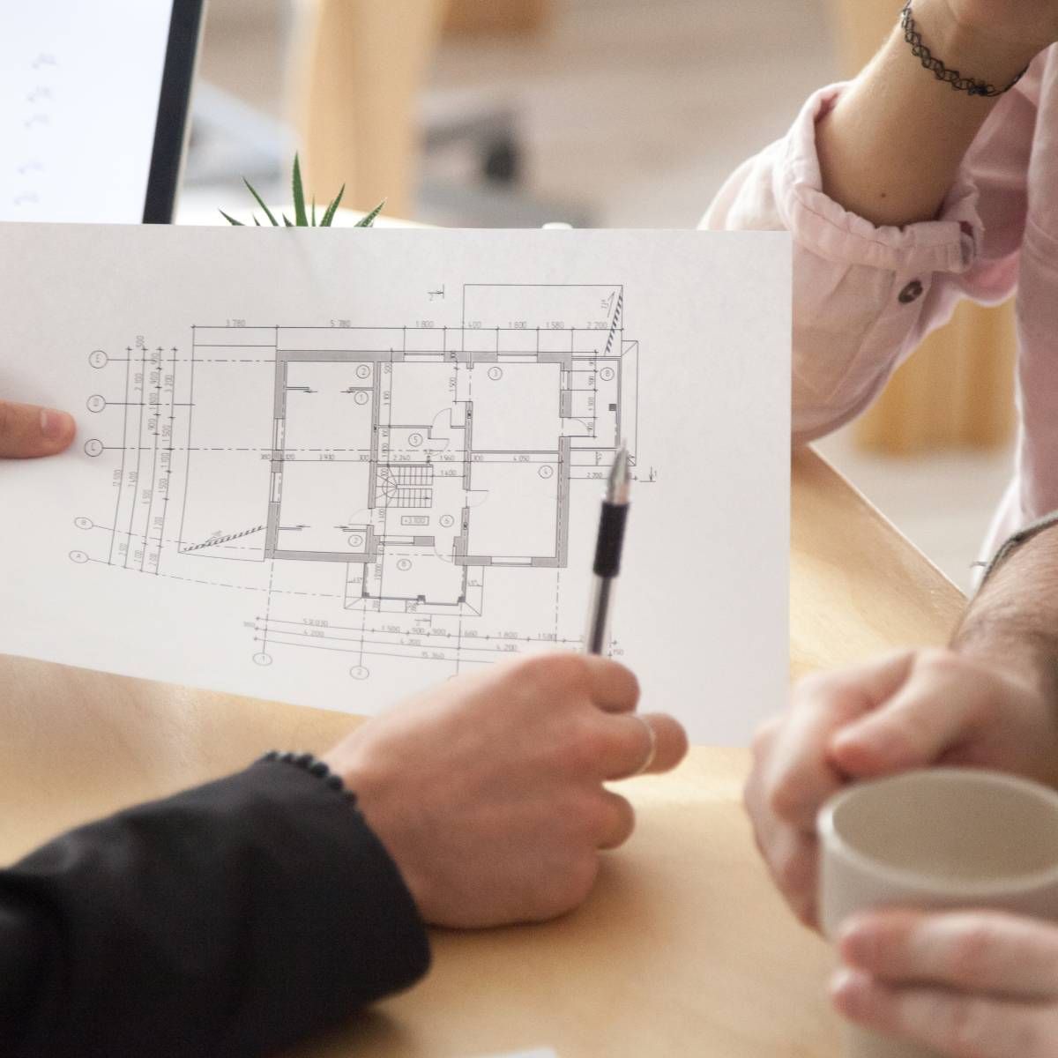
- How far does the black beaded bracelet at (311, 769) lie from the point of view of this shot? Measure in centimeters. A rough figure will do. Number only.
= 77
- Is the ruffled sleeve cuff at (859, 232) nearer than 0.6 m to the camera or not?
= no
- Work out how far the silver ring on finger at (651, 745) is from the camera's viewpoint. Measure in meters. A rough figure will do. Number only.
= 0.81
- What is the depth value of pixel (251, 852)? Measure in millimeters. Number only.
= 730
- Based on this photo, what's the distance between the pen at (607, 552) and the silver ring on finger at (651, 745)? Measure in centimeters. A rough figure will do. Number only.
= 8
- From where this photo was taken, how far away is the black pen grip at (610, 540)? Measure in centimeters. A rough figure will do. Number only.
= 81
